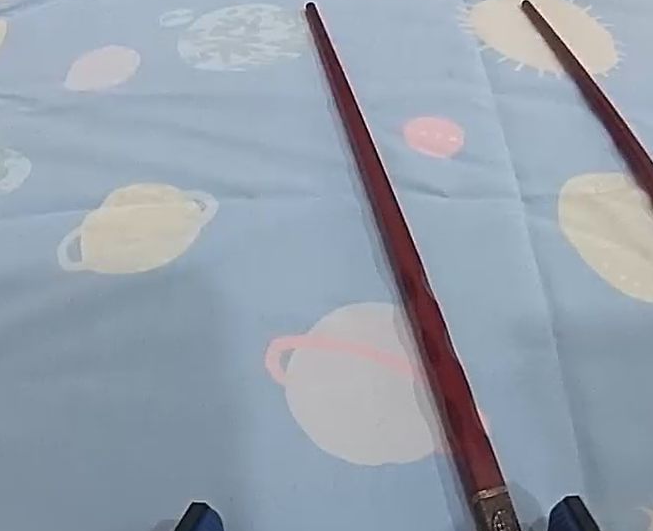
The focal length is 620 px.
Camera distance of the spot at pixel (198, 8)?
Approximately 24.4 cm.
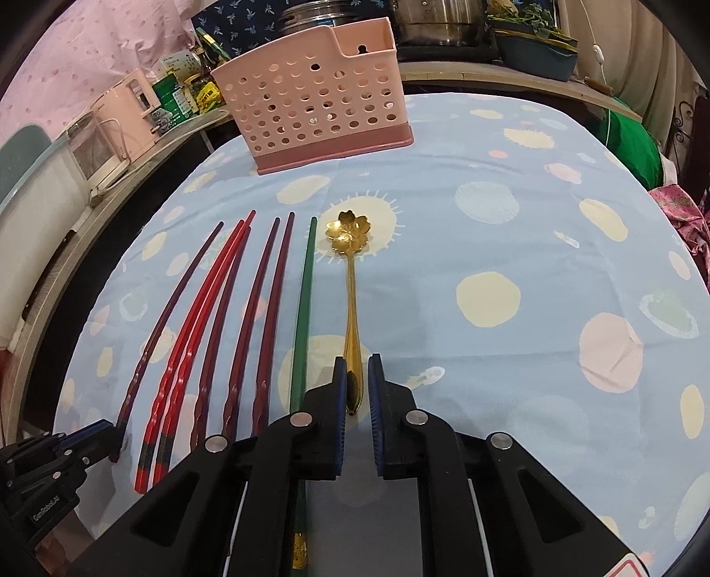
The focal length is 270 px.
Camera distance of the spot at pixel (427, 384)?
Approximately 11.8 cm.
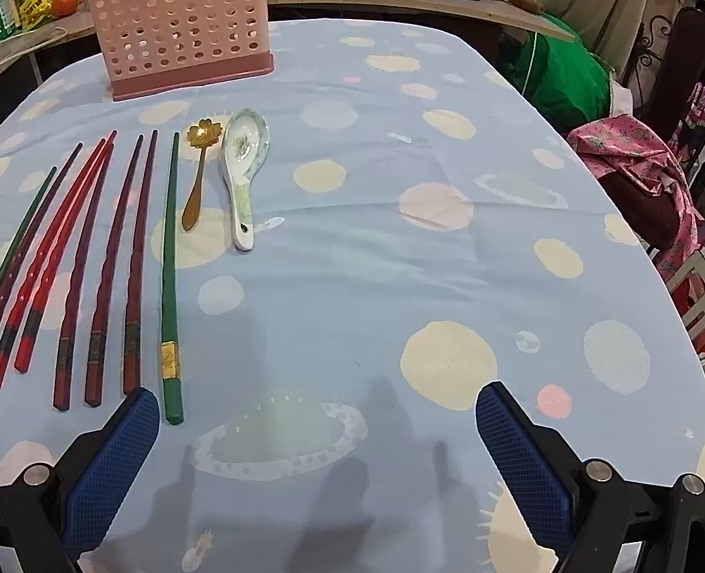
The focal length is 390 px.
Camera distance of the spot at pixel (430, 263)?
Approximately 21.6 cm.
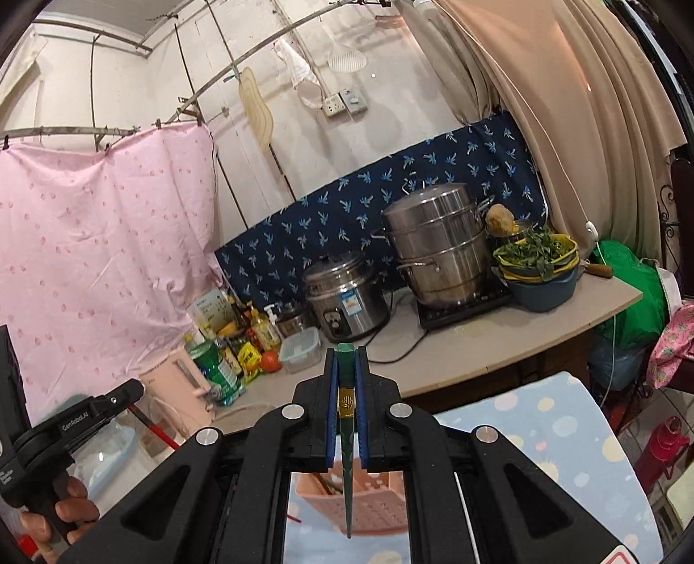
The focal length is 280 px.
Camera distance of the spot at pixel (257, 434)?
Approximately 6.3 cm.
